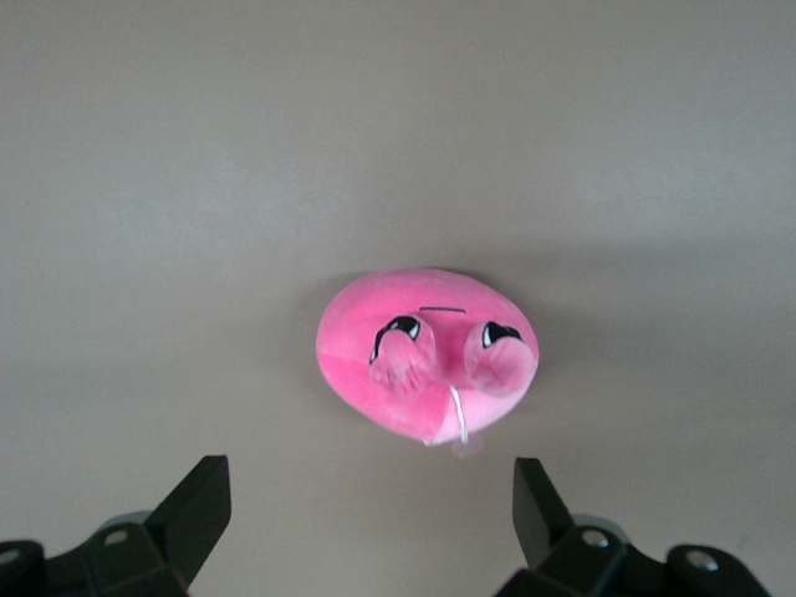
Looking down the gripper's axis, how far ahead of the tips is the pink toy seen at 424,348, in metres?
0.148 metres

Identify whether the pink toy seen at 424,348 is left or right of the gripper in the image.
right

